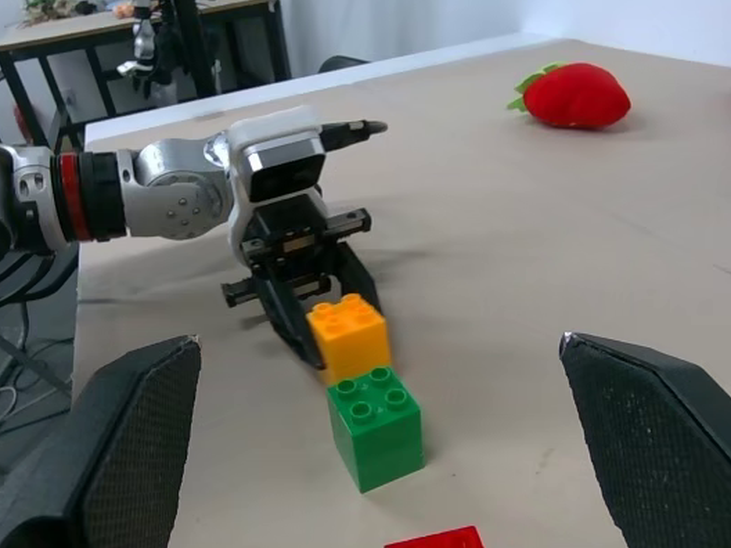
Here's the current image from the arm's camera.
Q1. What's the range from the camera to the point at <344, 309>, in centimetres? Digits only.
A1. 27.5

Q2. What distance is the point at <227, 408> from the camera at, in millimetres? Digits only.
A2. 271

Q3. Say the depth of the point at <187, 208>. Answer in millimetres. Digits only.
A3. 352

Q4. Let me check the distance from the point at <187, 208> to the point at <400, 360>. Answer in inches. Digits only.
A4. 6.8

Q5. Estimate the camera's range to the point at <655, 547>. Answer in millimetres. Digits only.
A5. 75

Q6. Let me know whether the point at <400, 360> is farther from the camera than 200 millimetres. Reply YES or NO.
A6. YES

